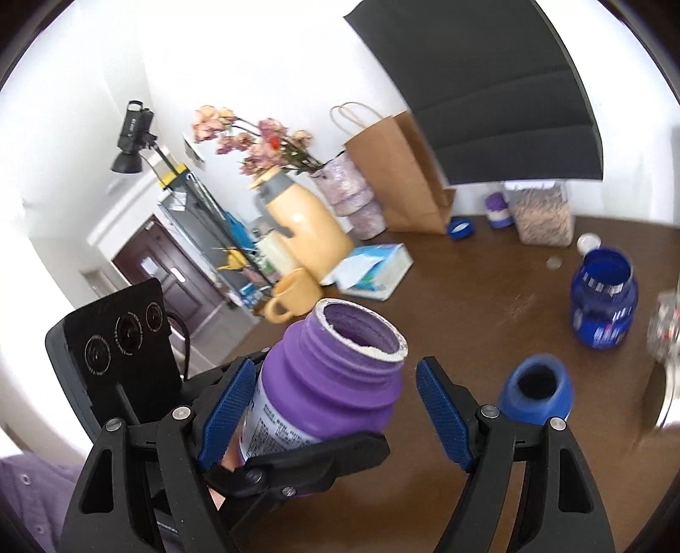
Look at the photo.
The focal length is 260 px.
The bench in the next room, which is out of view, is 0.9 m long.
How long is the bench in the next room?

0.9 m

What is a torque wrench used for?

A torque wrench is used to tighten a bolt or nut to a set amount of turning force.

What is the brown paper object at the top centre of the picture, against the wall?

Bag

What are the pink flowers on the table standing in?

The pink flowers are standing in a pale purple vase.

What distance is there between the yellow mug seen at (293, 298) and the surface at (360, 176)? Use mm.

343 mm.

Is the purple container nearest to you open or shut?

Open

